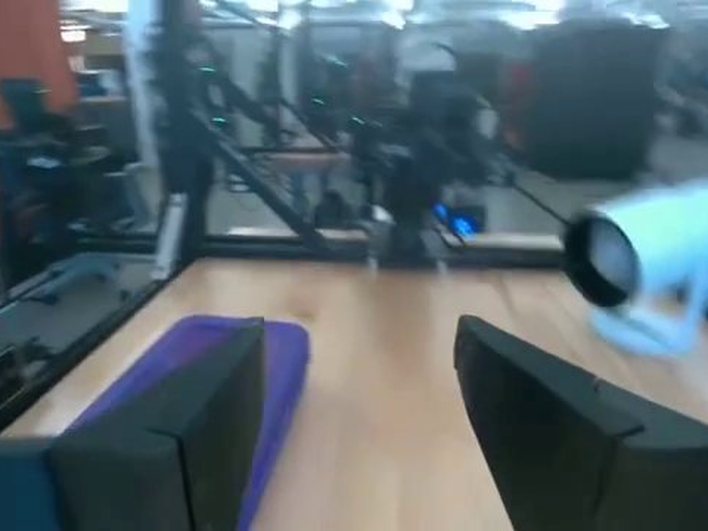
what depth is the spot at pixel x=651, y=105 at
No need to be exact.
3.45 meters
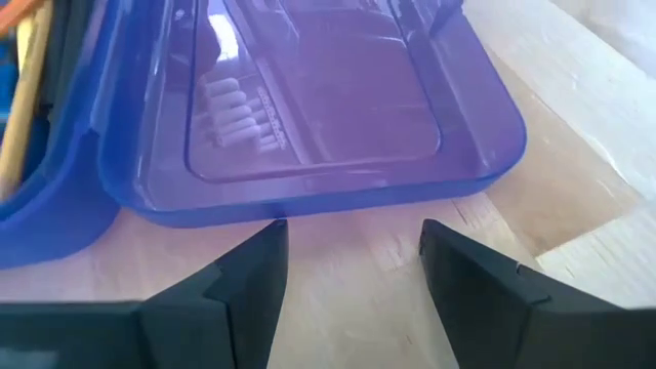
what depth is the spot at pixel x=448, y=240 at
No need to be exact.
0.09 meters
